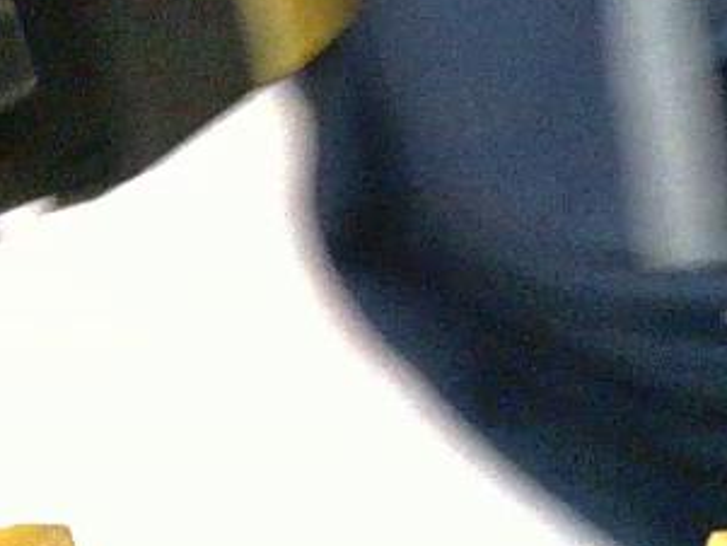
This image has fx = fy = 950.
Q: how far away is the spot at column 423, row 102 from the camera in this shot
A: About 17.6 cm.
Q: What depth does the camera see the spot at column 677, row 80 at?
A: Close to 13.3 cm.
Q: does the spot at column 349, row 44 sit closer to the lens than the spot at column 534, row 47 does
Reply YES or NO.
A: NO
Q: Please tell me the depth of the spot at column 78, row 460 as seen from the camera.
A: The spot at column 78, row 460 sits about 38.1 cm away.
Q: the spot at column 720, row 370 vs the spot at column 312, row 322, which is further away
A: Farther: the spot at column 312, row 322
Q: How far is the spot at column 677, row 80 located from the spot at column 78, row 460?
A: 31.1 cm or so.
